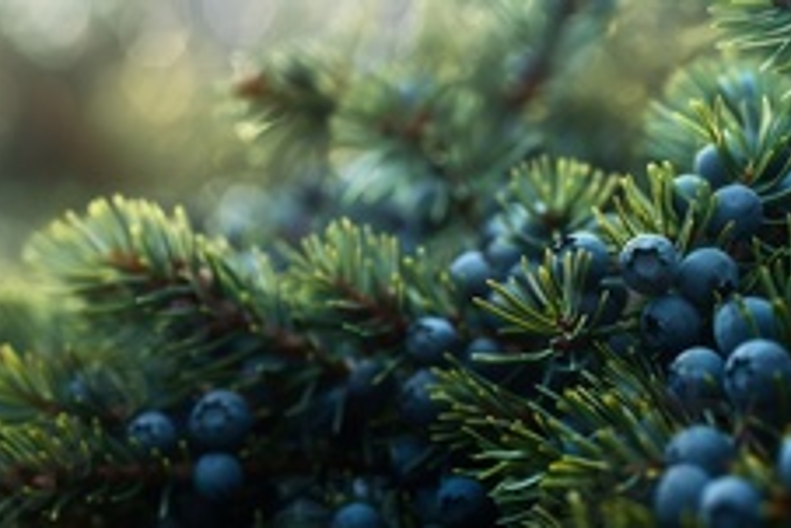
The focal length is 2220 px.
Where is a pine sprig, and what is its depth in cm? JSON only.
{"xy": [145, 270], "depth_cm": 39.9}
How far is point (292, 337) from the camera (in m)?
0.395
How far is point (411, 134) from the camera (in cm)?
46.2
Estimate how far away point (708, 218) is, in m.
0.352
